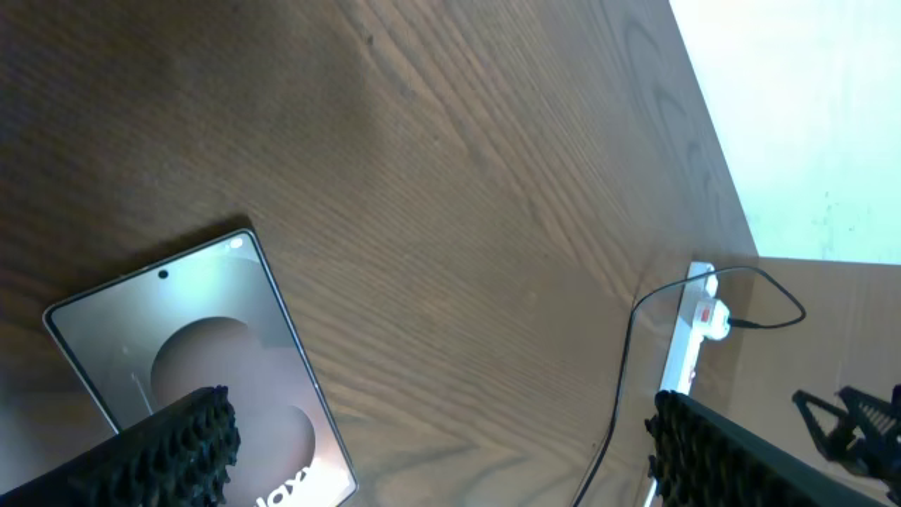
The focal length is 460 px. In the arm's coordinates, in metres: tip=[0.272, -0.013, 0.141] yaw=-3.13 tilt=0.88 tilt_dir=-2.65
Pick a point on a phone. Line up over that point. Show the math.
Phone: at (183, 328)
Going straight down, the gripper lands at: (206, 313)
Offset right in the image ~ -0.008 m
Offset up in the image ~ -0.005 m
Image right, in the arm's axes = (cos(yaw), sin(yaw)) = (cos(-3.13), sin(-3.13)) = (-1.000, -0.012)
Image up, in the arm's axes = (-sin(yaw), cos(yaw)) = (0.012, -1.000)
Move = offset right * image right + offset up * image up = -0.008 * (-1.000, -0.012) + (-0.005) * (0.012, -1.000) = (0.008, 0.005) m
Target = tip + move = (0.272, -0.013) + (0.008, 0.005) = (0.280, -0.008) m
Length of the move = sqrt(0.008**2 + 0.005**2) = 0.009 m
Already lined up (within 0.02 m)? 0.009 < 0.02, so yes
